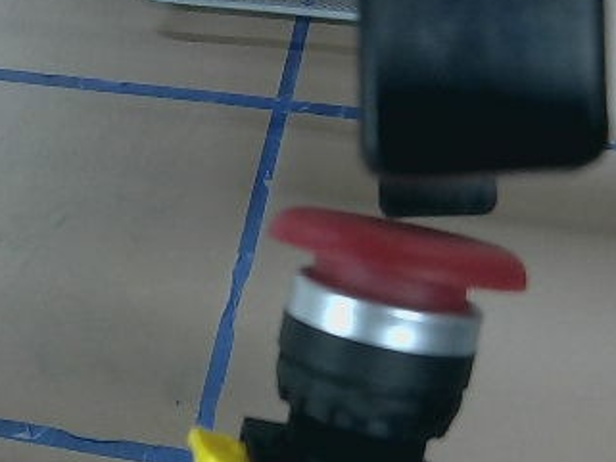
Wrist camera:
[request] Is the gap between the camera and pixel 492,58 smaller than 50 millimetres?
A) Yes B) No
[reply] B
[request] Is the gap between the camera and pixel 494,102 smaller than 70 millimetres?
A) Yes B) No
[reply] B
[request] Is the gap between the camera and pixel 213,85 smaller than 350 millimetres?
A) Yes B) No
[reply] B
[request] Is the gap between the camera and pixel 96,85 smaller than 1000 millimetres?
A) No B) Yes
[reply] B
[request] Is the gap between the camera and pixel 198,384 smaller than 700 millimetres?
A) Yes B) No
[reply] A
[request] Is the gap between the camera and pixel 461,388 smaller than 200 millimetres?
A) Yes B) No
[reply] A
